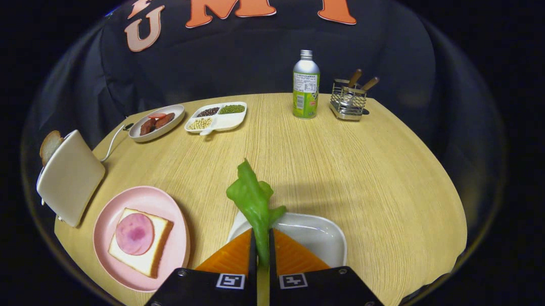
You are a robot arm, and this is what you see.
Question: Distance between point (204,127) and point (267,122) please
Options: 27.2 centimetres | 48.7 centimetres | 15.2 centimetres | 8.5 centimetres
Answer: 15.2 centimetres

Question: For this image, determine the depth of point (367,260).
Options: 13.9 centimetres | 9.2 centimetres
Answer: 13.9 centimetres

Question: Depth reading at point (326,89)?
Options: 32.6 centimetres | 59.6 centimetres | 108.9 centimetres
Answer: 59.6 centimetres

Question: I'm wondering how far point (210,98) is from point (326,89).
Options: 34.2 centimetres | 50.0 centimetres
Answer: 50.0 centimetres

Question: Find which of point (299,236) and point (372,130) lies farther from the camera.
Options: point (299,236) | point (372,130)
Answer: point (372,130)

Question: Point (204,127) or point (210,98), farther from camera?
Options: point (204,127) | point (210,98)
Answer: point (210,98)

